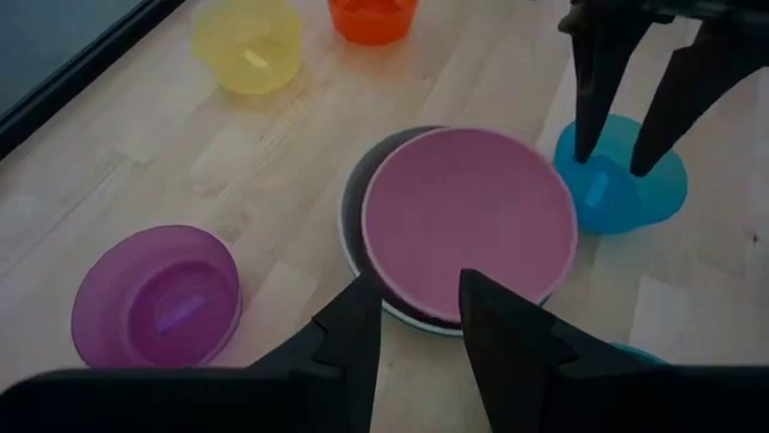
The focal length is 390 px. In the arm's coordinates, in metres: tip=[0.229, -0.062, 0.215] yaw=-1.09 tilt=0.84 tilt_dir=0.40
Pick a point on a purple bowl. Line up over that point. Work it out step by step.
Purple bowl: at (156, 312)
Where the gripper would land: (375, 375)
Gap right in the image: about -0.181 m
Gap up in the image: about 0.046 m
Image right, in the arm's axes = (cos(yaw), sin(yaw)) = (cos(-1.09), sin(-1.09)) = (0.462, -0.887)
Image up, in the arm's axes = (-sin(yaw), cos(yaw)) = (0.887, 0.462)
Move = gap right * image right + gap up * image up = -0.181 * (0.462, -0.887) + 0.046 * (0.887, 0.462) = (-0.043, 0.182) m
Goal = tip + move = (0.229, -0.062) + (-0.043, 0.182) = (0.186, 0.120) m
Distance to move = sqrt((-0.043)^2 + 0.182^2) = 0.187 m
Lined up to begin with (within 0.02 m)? 0.187 >= 0.02, so no
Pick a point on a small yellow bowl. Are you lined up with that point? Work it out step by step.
Small yellow bowl: at (246, 31)
Where the gripper would land: (375, 375)
Gap right in the image: about -0.158 m
Gap up in the image: about 0.368 m
Image right, in the arm's axes = (cos(yaw), sin(yaw)) = (cos(-1.09), sin(-1.09)) = (0.462, -0.887)
Image up, in the arm's axes = (-sin(yaw), cos(yaw)) = (0.887, 0.462)
Move = gap right * image right + gap up * image up = -0.158 * (0.462, -0.887) + 0.368 * (0.887, 0.462) = (0.253, 0.310) m
Goal = tip + move = (0.229, -0.062) + (0.253, 0.310) = (0.482, 0.248) m
Distance to move = sqrt(0.253^2 + 0.310^2) = 0.400 m
Lined up (within 0.02 m)? 0.400 >= 0.02, so no
